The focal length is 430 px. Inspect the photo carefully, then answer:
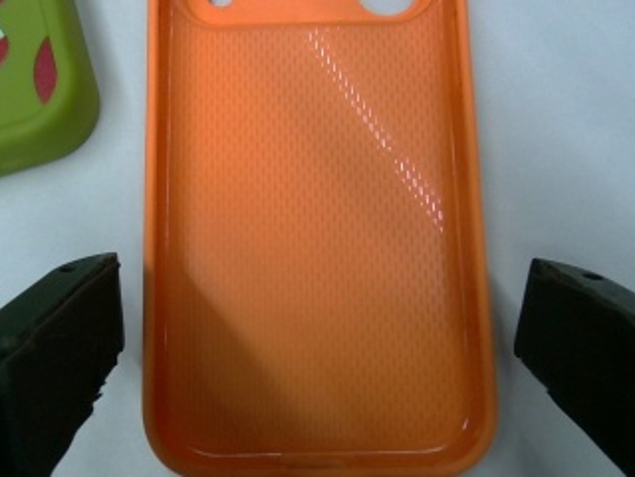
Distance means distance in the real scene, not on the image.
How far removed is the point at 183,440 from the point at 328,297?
0.044 meters

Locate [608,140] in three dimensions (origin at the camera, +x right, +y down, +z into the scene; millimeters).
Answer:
(69, -24, 110)

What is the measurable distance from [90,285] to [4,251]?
4.8 cm

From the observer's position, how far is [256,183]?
0.338 ft

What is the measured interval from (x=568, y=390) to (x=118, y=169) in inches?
4.16

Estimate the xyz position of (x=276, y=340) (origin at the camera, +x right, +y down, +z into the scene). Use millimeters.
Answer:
(-9, 23, 98)

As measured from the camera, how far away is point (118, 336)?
8.1 cm

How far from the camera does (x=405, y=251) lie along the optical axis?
0.102 metres

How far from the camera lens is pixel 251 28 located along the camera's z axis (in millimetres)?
108

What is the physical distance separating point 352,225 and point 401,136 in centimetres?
2.5

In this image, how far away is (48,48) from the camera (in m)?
0.096

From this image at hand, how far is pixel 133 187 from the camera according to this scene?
10.3cm

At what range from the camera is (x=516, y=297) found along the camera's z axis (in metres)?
0.104

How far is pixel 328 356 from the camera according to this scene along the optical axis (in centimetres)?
9.8

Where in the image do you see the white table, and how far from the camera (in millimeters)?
(588,120), 111 millimeters

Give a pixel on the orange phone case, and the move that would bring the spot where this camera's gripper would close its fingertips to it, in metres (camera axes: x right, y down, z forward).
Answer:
(316,239), offset (0.002, -0.008, -0.011)
